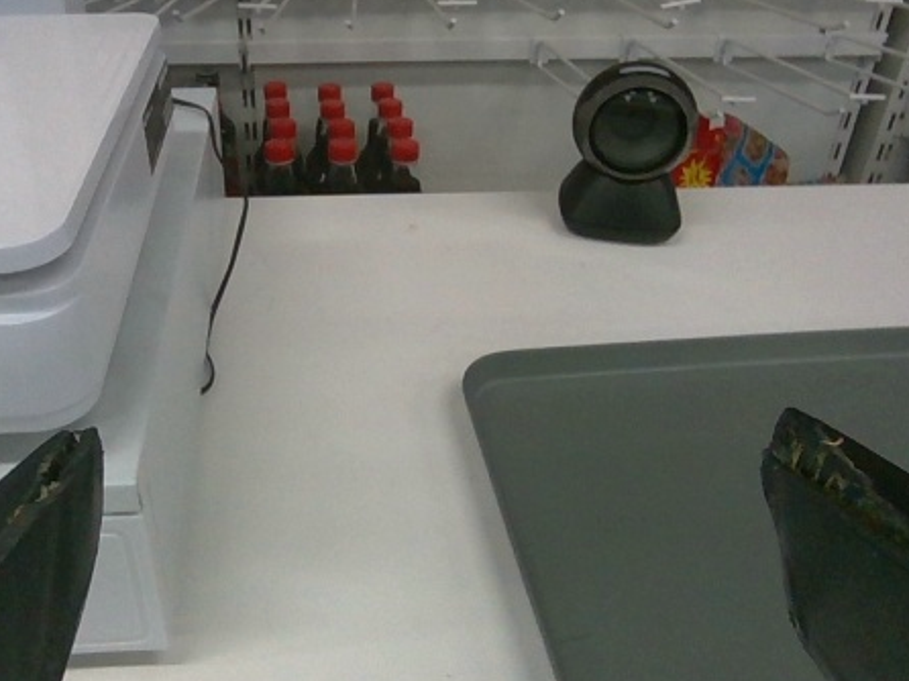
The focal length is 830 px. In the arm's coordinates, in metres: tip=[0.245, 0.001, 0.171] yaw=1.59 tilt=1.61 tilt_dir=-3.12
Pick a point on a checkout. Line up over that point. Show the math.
Checkout: pixel (353, 374)
Going straight down, the gripper lands: below the image
Offset right in the image ≈ -0.003 m
Offset up in the image ≈ 0.339 m
Image right, in the arm's axes = (cos(yaw), sin(yaw)) = (cos(1.59), sin(1.59)) = (-0.019, 1.000)
Image up, in the arm's axes = (-sin(yaw), cos(yaw)) = (-1.000, -0.019)
Move = offset right × image right + offset up × image up = -0.003 × (-0.019, 1.000) + 0.339 × (-1.000, -0.019) = (-0.339, -0.009) m
New position = tip + move = (0.245, 0.001) + (-0.339, -0.009) = (-0.094, -0.008) m
Length of the move = √((-0.339)² + (-0.009)²) = 0.339 m
Lined up before moving (within 0.02 m)? 0.339 ≥ 0.02, so no
